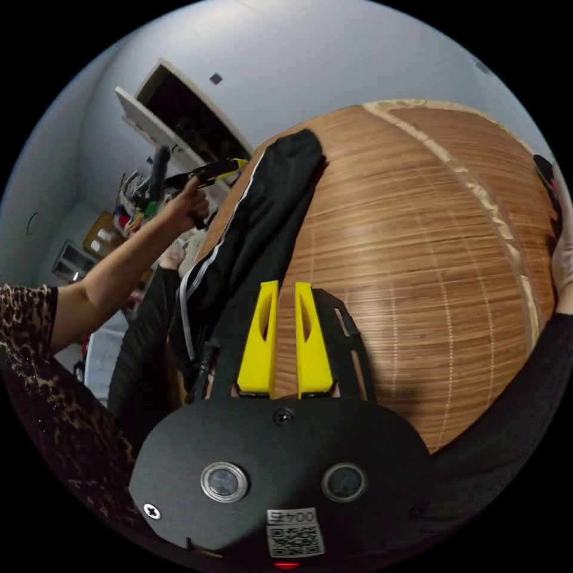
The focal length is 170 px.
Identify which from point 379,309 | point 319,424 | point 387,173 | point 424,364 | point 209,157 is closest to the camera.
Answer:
point 319,424

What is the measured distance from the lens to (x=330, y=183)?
370 mm

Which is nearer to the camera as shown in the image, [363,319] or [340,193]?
[363,319]

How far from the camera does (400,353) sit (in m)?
0.170

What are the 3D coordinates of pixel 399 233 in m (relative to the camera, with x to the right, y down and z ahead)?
(0.181, -0.095, 0.230)

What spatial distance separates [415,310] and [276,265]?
255 mm

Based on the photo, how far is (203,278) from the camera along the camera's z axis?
0.327 metres

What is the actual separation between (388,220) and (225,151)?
150.40 inches

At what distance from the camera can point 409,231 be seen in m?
0.221

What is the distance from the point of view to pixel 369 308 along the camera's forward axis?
0.214 m

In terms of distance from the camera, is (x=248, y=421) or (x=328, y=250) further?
(x=328, y=250)

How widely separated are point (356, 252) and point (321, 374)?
0.786 ft

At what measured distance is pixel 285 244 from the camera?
1.130 ft

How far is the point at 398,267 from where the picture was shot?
213 millimetres

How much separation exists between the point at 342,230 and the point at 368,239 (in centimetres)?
5.8

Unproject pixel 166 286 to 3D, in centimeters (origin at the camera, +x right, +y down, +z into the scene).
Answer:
(-54.1, -2.3, 62.1)

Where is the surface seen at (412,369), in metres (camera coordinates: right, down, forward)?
(0.148, 0.094, 0.154)

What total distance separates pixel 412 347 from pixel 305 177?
0.453 metres

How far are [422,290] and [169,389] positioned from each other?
635 mm

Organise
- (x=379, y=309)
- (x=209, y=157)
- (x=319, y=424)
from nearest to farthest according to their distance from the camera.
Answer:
(x=319, y=424)
(x=379, y=309)
(x=209, y=157)

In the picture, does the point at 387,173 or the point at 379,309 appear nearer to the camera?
the point at 379,309

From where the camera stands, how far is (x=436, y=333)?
0.503ft

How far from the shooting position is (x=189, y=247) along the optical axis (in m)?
0.820
